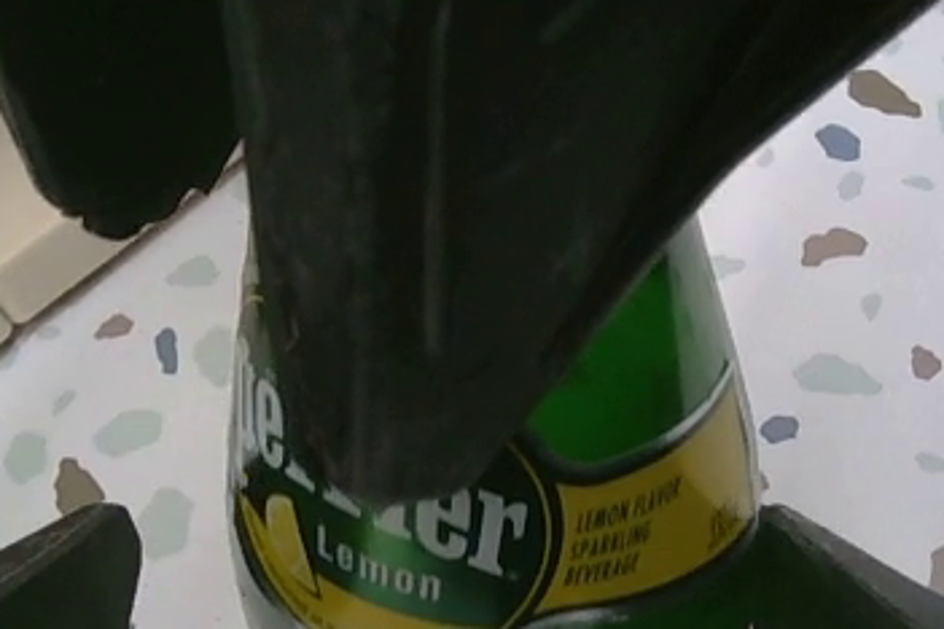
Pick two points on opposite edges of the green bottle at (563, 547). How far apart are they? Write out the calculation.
Physical size ≈ 5.5 cm
Endpoints: (239, 584), (752, 527)
Size in the image = √((752 - 239)² + (584 - 527)²) = 516 px
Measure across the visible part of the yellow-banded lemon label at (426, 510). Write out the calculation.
Physical size ≈ 5.2 cm
Endpoints: (236, 498), (743, 532)
Size in the image = √((743 - 236)² + (532 - 498)²) = 508 px
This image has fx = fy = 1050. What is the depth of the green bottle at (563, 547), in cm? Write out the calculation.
Distance = focal length × physical size / size in the image = 1050 × 5.5 / 516 = 11.2 cm
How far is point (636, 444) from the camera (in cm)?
9.5
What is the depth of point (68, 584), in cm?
12.5
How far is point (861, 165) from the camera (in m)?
0.308
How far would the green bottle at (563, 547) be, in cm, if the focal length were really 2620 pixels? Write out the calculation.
Distance = focal length × physical size / size in the image = 2620 × 5.5 / 516 = 27.9 cm
